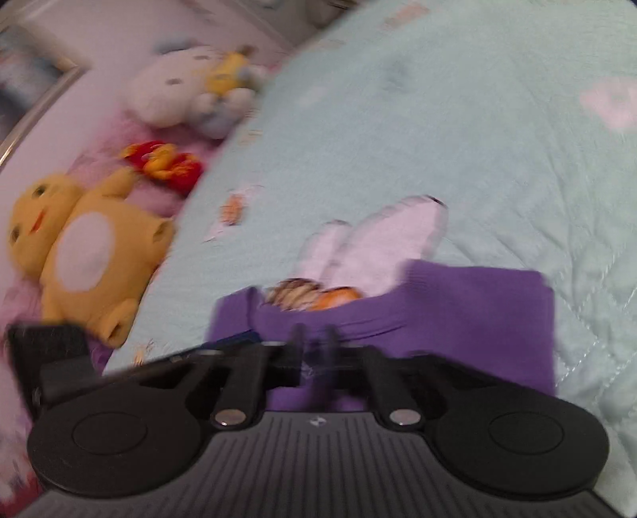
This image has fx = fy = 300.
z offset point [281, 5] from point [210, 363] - 1463 mm
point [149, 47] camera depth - 1168 mm
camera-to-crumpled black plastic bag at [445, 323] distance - not in view
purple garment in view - YES
